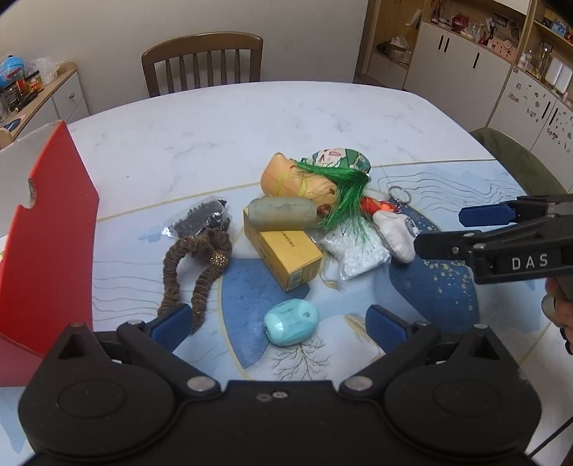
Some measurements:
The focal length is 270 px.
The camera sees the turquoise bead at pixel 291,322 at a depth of 17.0 centimetres.
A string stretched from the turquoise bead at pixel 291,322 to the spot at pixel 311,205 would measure 8.7 centimetres.
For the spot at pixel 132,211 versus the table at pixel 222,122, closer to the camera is the spot at pixel 132,211.
